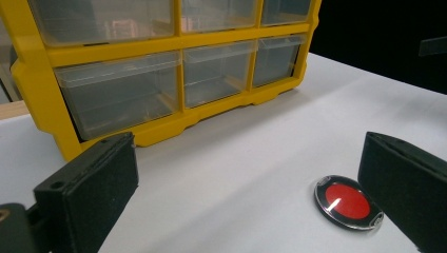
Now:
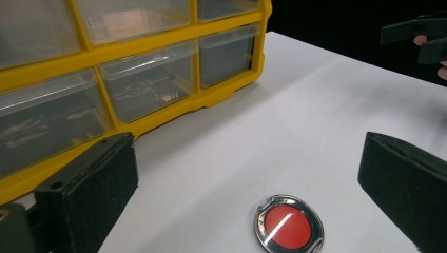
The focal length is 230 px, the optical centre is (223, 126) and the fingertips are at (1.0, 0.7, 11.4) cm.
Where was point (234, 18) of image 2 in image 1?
[287, 26]
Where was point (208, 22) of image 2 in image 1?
[267, 26]
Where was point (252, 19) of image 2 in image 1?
[301, 29]
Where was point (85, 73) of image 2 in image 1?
[173, 54]
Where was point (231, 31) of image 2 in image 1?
[283, 37]
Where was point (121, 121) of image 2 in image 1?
[186, 105]
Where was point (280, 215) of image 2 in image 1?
[338, 191]
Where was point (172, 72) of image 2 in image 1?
[224, 72]
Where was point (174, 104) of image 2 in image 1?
[229, 97]
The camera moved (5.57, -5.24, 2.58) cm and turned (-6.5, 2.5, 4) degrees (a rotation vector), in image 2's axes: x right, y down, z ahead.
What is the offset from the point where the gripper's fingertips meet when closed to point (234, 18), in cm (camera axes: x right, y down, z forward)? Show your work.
In image 1: (287, 26)
Lens distortion: small
With the camera's turn undone = (287, 26) rotated by (6.5, -2.5, -4) degrees = (271, -10)
Shift in x = 271 − 234 = 37 px
Pixels from centre = 271 − 223 = 48 px
Depth = (focal length × move right − pixels from centre × move ahead) ÷ shift = (230 × 5.57 − 48 × 2.58) ÷ 37 = (1281.1 − 123.84) ÷ 37 = 1157.26 ÷ 37 = 31.3 cm
Right of the camera ≈ 1.5 cm
Down from the camera ≈ -14.9 cm
From the fingertips = (right, down, depth) − fingertips = (1.5, -14.9, 31.3) − (1.0, 0.7, 11.4) = (0.5, -15.6, 19.9) cm
Would closing now pinch that exact spot? no
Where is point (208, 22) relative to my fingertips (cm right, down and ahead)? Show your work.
In image 1: (267, 26)
Lens distortion: small
With the camera's turn undone = (267, 26) rotated by (6.5, -2.5, -4) degrees = (251, -9)
Shift in x = 251 − 208 = 43 px
Pixels from centre = 251 − 223 = 28 px
Depth = (focal length × move right − pixels from centre × move ahead) ÷ shift = (230 × 5.57 − 28 × 2.58) ÷ 43 = (1281.1 − 72.24) ÷ 43 = 1208.86 ÷ 43 = 28.1 cm
Right of the camera = (x − centre x) × depth ÷ focal length = (208 − 223) × 28.1 ÷ 230 = -1.8 cm
Down from the camera = (y − centre y) × depth ÷ focal length = (22 − 126) × 28.1 ÷ 230 = -12.7 cm
From the fingertips = (right, down, depth) − fingertips = (-1.8, -12.7, 28.1) − (1.0, 0.7, 11.4) = (-2.8, -13.4, 16.7) cm
Would closing now pinch that exact spot? no
